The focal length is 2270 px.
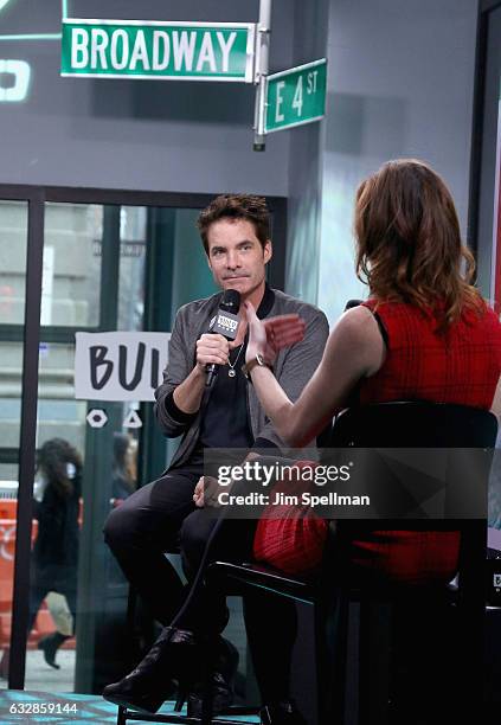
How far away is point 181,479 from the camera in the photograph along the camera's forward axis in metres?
5.89

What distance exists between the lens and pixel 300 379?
5.60 metres

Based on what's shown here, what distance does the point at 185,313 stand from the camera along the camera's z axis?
608cm

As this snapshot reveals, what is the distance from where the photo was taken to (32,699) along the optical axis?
789 cm

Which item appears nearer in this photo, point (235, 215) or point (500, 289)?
point (235, 215)

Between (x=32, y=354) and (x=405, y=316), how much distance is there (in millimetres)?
5584

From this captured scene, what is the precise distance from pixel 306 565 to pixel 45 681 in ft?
17.9

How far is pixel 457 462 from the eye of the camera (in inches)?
144

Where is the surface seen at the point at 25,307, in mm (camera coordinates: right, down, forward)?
(-920, -225, 9280)

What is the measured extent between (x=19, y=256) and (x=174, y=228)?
651 mm

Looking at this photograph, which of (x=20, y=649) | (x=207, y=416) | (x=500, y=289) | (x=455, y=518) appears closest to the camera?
(x=455, y=518)

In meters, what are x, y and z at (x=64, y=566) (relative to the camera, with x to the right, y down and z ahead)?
(-0.77, 0.84, 9.36)

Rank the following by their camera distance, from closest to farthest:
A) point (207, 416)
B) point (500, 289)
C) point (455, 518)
point (455, 518) < point (207, 416) < point (500, 289)

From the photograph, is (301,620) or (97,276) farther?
(97,276)

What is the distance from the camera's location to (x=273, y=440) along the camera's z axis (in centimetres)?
554

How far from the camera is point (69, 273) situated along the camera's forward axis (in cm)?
941

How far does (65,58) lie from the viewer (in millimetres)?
7657

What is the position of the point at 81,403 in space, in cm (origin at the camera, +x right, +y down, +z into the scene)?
(-70, 17, 934)

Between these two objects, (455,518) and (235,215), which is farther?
(235,215)

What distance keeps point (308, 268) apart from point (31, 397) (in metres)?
1.44

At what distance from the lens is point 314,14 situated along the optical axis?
8.42m

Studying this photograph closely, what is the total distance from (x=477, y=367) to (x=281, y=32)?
5490 mm

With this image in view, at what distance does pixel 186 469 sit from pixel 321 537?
6.84 feet
